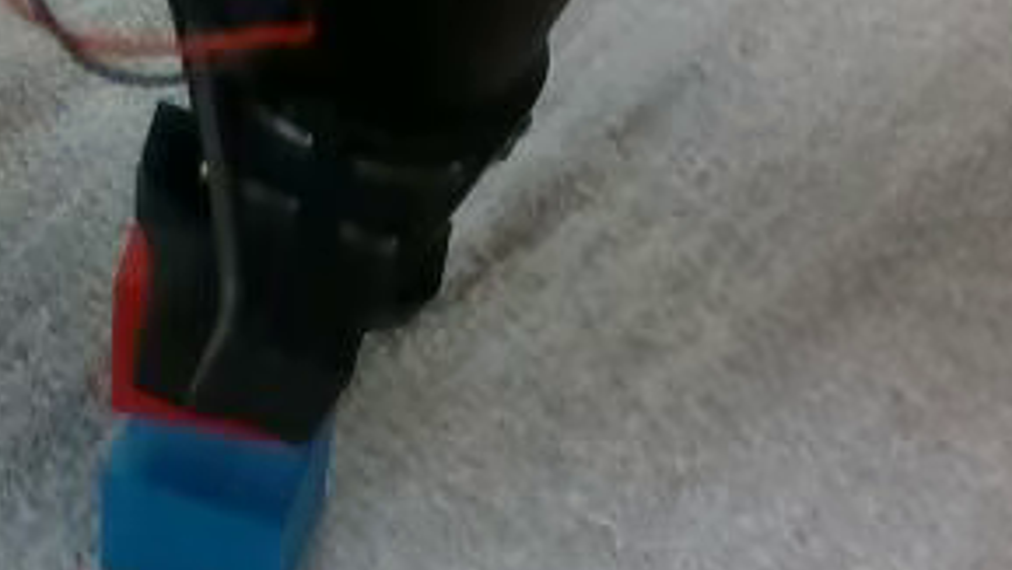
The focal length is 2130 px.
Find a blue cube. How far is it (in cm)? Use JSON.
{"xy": [208, 522], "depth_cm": 40.8}
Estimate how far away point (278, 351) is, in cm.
33.9
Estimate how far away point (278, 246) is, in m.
0.324
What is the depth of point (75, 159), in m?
0.503
